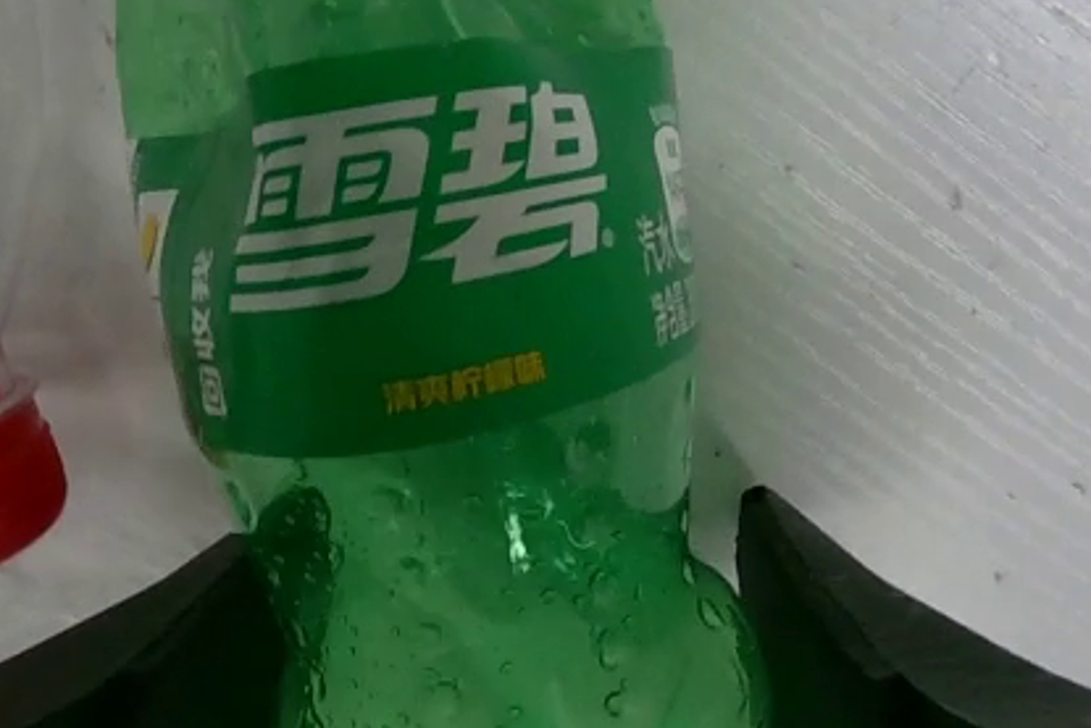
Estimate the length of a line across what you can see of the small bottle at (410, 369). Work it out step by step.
Real size ~ 5.3 cm
Opposite edges: (184, 404), (696, 327)
Size in the image = sqrt((696 - 184)**2 + (404 - 327)**2) = 518 px
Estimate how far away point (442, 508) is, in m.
0.10
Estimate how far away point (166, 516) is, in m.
0.17
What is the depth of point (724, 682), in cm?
11.9
